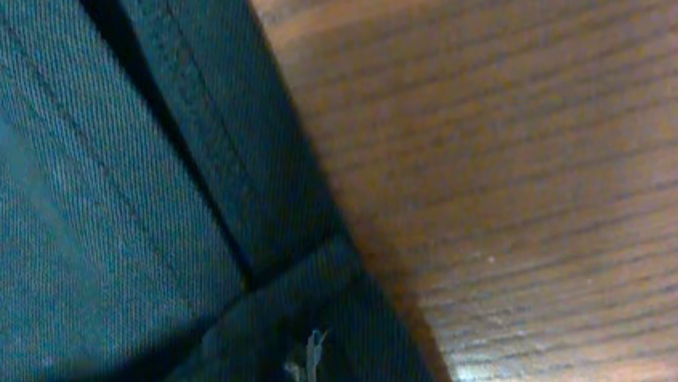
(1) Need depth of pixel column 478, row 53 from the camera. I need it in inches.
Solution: That's 3.7 in.
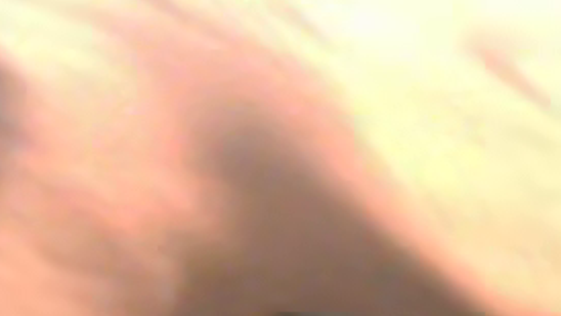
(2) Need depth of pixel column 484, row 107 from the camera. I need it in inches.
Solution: That's 13.3 in.
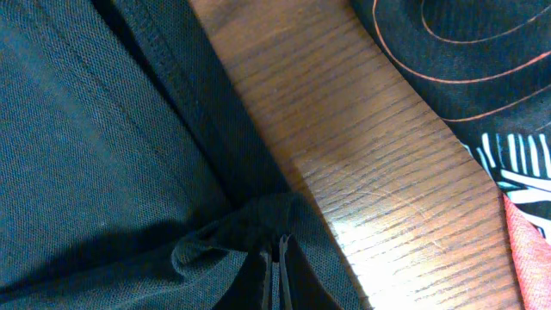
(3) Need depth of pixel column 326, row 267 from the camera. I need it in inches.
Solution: That's 4.4 in.
